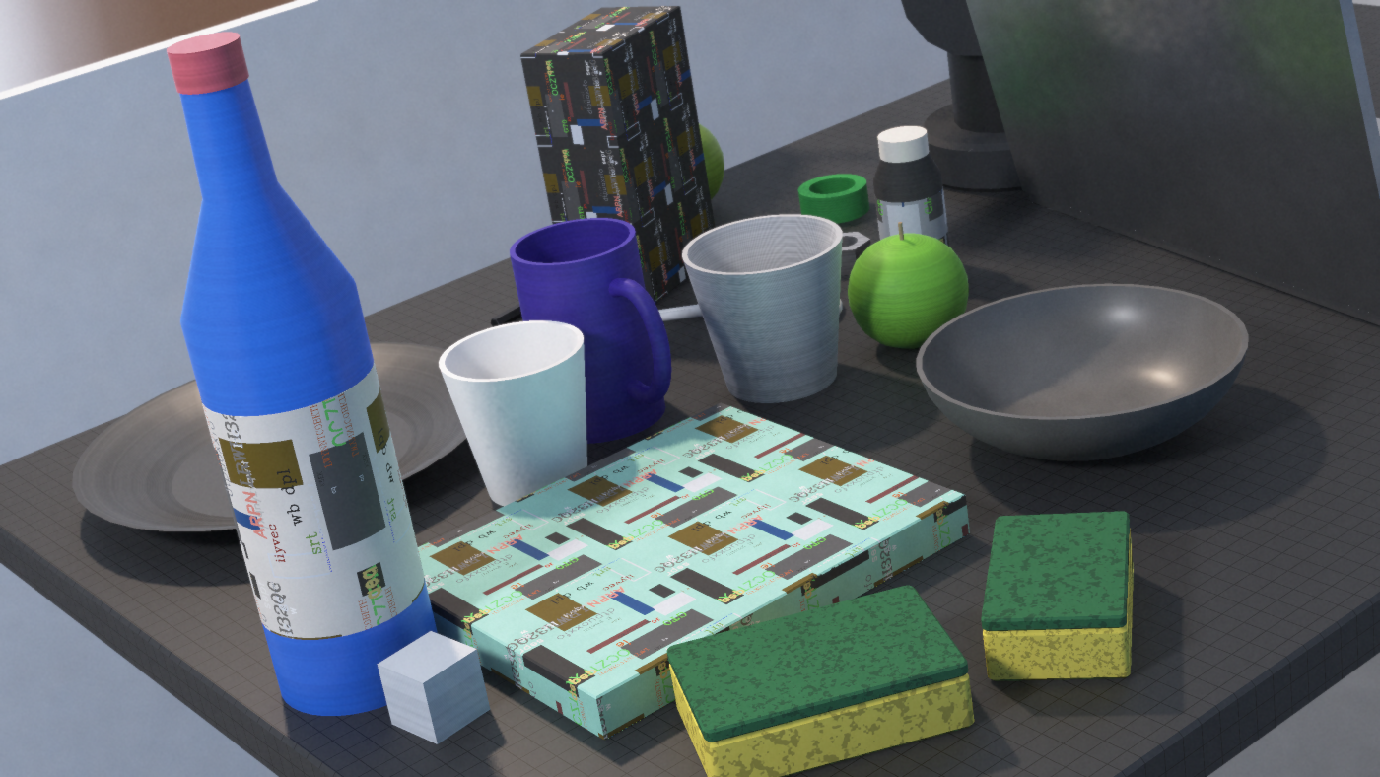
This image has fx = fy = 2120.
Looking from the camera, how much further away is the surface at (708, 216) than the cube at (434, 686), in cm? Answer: roughly 49.3 cm
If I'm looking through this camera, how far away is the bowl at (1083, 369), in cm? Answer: roughly 114.2 cm
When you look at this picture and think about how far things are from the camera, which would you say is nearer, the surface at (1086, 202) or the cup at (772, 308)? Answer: the cup at (772, 308)
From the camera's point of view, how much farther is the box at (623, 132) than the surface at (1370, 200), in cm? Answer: roughly 19.8 cm
